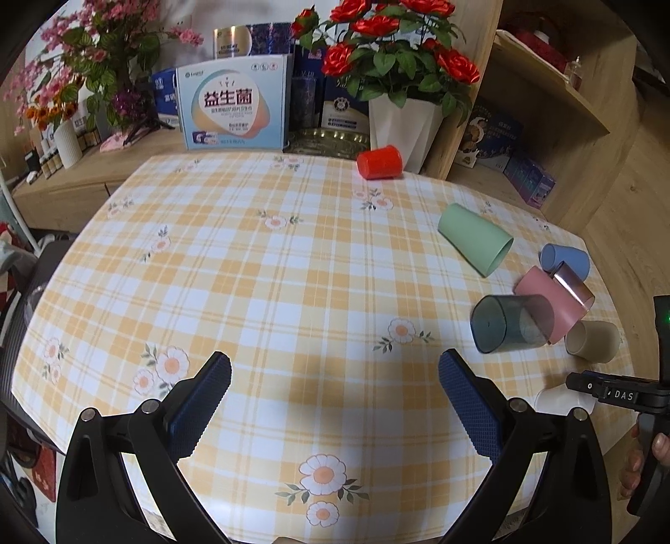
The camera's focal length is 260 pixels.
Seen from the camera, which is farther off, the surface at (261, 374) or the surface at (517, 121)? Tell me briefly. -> The surface at (517, 121) is the farther one.
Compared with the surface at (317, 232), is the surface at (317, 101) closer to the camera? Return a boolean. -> false
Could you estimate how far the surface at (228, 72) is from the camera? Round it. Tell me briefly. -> Estimated at 15 in.
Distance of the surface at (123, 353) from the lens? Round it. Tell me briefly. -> It's roughly 8 in from the lens.
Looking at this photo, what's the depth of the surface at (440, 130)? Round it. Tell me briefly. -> Approximately 18 in.
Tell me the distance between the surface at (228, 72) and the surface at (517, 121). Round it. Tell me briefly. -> Looks like 32 in.
